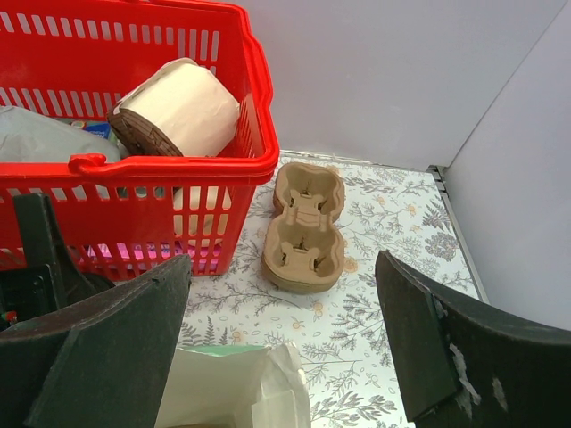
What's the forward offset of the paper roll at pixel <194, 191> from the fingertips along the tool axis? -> 139 mm
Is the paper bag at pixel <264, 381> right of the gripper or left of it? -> Left
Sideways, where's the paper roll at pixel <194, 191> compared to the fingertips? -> Left 81 mm
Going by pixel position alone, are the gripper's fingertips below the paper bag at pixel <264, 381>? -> No
